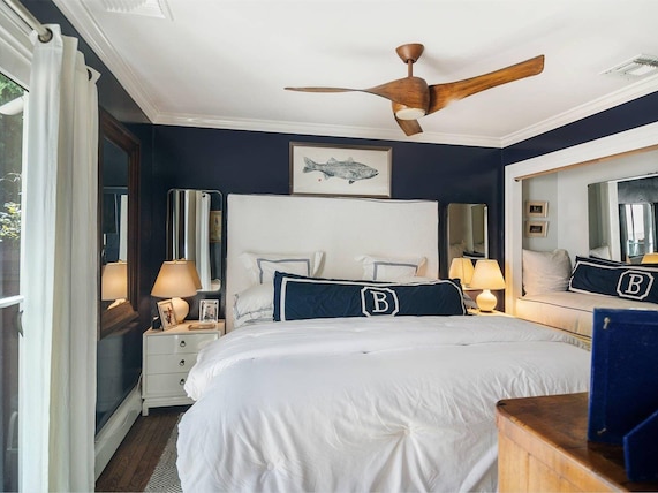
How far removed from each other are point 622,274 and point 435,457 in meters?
2.80

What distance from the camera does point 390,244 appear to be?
11.6 ft

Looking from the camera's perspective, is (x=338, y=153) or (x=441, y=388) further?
(x=338, y=153)

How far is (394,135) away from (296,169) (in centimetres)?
103

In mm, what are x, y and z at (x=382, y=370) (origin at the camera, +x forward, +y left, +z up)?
(1587, -232, -538)

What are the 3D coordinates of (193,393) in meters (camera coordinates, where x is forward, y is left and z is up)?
(1.88, 0.68, -0.74)

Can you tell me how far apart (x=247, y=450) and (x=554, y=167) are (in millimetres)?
3296

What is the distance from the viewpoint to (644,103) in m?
2.46

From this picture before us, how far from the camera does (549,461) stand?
614 mm

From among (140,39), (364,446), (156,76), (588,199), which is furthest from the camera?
(588,199)

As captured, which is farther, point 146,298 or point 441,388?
point 146,298

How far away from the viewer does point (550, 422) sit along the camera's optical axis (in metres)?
0.69

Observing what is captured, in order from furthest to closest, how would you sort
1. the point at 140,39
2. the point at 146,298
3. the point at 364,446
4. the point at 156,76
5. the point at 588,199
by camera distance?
the point at 588,199 > the point at 146,298 > the point at 156,76 > the point at 140,39 > the point at 364,446

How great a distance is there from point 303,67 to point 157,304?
215cm

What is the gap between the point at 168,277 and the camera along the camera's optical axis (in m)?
2.87

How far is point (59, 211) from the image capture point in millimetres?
1497

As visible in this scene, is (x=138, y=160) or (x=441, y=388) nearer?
(x=441, y=388)

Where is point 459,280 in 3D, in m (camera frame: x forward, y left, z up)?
(3.23, -1.16, -0.30)

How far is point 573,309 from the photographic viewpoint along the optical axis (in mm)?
3093

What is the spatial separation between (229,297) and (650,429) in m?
3.08

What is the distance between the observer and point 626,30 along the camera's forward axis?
184cm

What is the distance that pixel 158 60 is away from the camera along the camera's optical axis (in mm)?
2312

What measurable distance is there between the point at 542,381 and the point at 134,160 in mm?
3009
